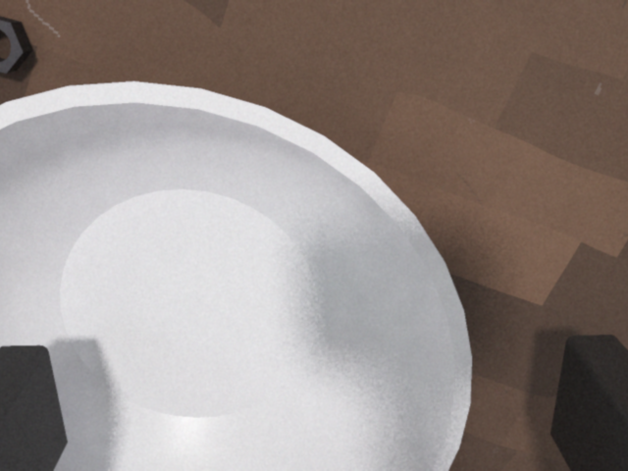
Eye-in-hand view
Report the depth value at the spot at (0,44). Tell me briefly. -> It's about 12.2 cm away.
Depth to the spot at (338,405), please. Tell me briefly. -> Roughly 14.1 cm.
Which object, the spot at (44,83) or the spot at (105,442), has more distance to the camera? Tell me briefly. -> I'd go with the spot at (105,442).
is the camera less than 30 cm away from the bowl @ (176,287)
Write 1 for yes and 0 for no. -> 1
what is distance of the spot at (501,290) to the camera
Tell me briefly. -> Approximately 14.4 cm.
